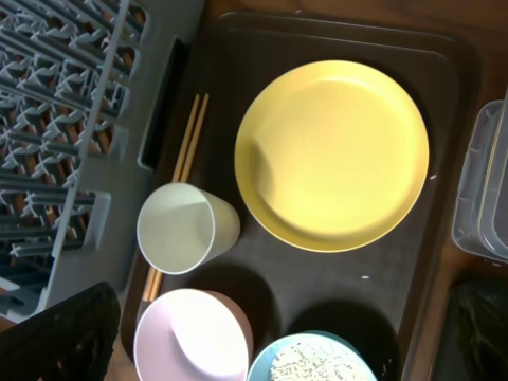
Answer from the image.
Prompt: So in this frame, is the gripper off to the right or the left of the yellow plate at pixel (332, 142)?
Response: left

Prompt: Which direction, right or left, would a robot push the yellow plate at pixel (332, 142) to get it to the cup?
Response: left

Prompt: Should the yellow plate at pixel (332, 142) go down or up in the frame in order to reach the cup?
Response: down

